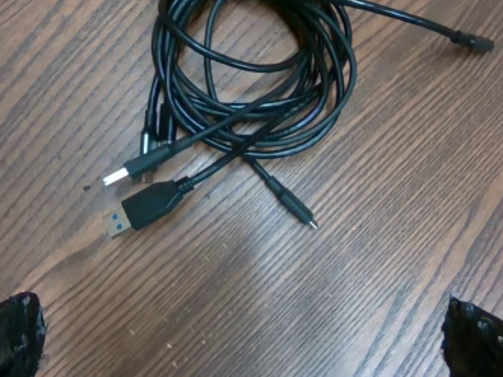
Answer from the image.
Figure out if the end effector must move up or down in its own image frame to point at the stray plug near [474, 40]. Tell me briefly. -> Up, in the camera frame.
Relative to my fingertips, how far to the side is the stray plug near [474, 40] in cm? Tell me briefly. -> 14.1cm right to line up with the stray plug near [474, 40].
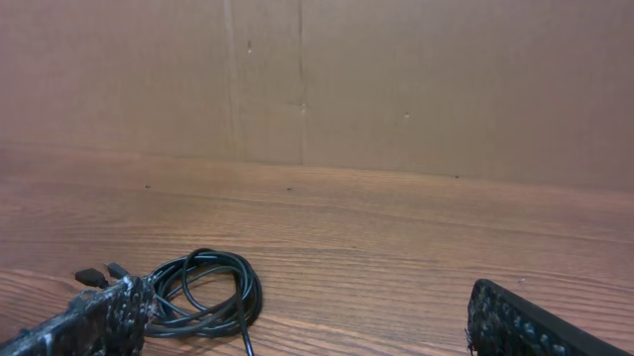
Relative to my fingertips, how far to the side is the coil near [207, 291] in cm? Tell me briefly. -> 11.7cm left to line up with the coil near [207, 291].
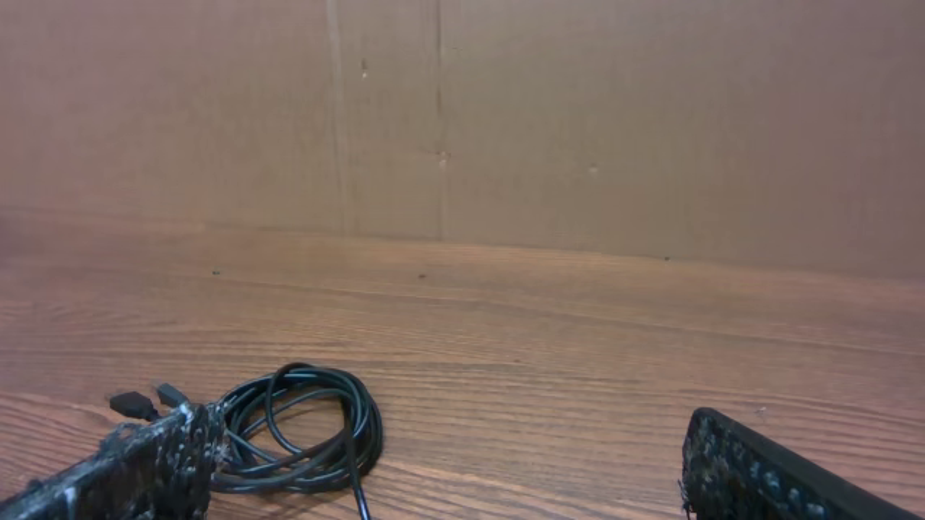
Relative to my fingertips, how far to the side is the coil near [297, 428] in cm? Tell me briefly. -> 12.0cm left to line up with the coil near [297, 428].
